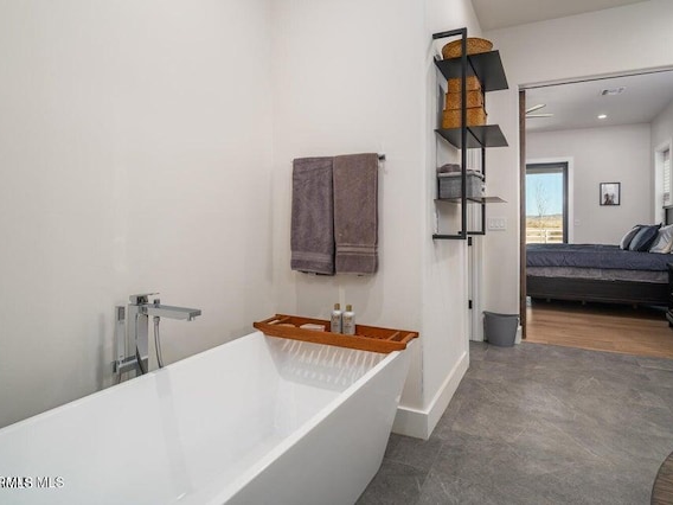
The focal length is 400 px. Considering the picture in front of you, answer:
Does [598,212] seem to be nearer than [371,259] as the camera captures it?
No

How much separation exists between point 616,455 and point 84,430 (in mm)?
2239

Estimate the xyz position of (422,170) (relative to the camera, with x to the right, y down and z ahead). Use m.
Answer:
(0.44, -0.42, 2.06)

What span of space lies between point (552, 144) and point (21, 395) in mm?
8453

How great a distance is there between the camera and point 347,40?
2201mm

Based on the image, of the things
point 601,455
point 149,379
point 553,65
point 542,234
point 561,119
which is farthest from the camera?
point 542,234

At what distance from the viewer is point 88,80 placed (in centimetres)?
138

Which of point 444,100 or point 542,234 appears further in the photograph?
point 542,234

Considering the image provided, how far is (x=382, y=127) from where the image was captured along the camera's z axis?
213 cm

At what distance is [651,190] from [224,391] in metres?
7.95

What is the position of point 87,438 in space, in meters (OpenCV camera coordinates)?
(-0.74, 0.55, 1.17)

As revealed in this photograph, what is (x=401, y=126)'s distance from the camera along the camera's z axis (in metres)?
2.09

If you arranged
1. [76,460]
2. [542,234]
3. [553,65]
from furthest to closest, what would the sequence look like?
1. [542,234]
2. [553,65]
3. [76,460]

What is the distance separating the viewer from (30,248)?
1228 millimetres

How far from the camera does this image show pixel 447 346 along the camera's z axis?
255cm

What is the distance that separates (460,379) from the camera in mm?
2812

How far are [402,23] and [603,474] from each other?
7.62 feet

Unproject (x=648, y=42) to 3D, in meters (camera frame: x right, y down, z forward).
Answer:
(2.48, -1.67, 3.23)

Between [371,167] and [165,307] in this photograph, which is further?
[371,167]

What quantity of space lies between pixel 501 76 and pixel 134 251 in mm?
2386

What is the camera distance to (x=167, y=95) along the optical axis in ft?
5.54

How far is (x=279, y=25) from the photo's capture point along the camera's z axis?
2.40 metres

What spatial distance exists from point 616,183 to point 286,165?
7.17 meters
